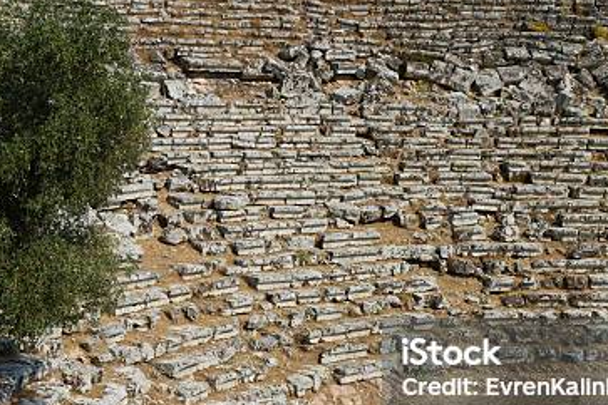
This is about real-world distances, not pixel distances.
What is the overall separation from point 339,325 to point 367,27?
13.6 m

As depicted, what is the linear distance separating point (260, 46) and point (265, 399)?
1426cm

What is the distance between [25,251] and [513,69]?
18835 mm

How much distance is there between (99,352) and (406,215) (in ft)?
27.5

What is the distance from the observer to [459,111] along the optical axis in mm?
25678

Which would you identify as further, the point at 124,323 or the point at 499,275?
the point at 499,275

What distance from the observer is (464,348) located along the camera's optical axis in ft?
63.2

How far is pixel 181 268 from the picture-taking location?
61.9 feet

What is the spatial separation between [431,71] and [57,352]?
15.3m

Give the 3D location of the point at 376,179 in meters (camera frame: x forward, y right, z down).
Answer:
(23.12, 1.60, -0.50)

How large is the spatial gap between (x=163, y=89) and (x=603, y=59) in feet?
39.5

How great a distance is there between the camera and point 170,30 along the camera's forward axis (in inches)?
1121

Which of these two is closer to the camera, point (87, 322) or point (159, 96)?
point (87, 322)

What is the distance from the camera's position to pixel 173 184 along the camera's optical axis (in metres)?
21.5

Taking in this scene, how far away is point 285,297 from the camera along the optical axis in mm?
18920

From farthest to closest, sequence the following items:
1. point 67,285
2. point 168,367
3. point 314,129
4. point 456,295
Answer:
point 314,129 → point 456,295 → point 168,367 → point 67,285

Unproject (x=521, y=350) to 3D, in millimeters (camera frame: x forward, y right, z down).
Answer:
(19134, 4030, 2744)

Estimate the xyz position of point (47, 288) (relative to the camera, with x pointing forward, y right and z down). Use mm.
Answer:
(11980, -2980, 1002)

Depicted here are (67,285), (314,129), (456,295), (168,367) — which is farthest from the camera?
(314,129)

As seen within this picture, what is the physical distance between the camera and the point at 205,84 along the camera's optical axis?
86.6 ft

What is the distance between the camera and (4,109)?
12.2 m

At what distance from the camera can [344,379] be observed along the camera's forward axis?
1765 centimetres
